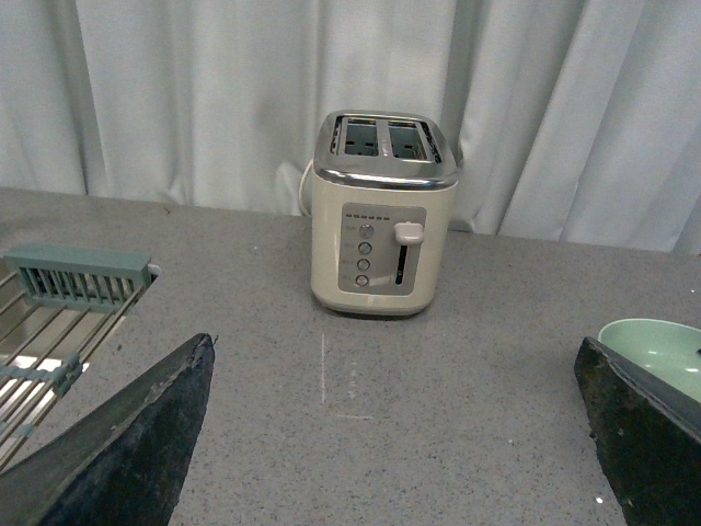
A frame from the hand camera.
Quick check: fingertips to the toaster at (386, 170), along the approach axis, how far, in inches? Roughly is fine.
13 in
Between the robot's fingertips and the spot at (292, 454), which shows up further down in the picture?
the spot at (292, 454)
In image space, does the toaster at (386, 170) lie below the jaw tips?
no
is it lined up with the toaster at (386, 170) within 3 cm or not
no
